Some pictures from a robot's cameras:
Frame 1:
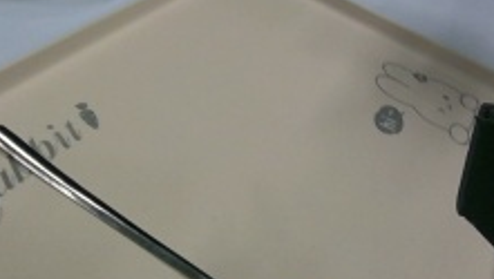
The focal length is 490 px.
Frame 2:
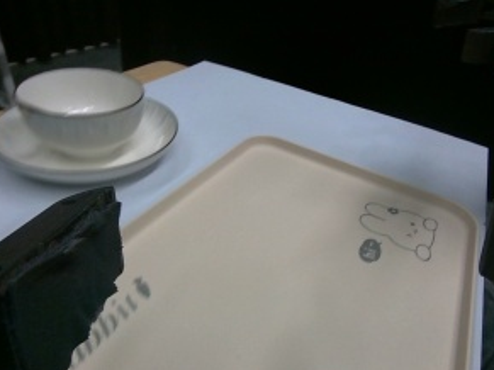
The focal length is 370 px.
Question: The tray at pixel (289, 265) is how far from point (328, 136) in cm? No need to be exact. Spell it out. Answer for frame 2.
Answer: Twenty-five centimetres

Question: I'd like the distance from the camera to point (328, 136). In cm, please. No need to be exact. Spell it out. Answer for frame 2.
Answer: Fifty centimetres

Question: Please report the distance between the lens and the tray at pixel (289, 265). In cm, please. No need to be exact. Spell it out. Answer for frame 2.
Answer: Thirty centimetres

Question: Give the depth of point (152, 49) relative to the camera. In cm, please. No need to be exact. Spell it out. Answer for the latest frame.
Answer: One hundred fifty-six centimetres

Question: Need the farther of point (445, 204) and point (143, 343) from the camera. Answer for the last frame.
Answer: Point (445, 204)

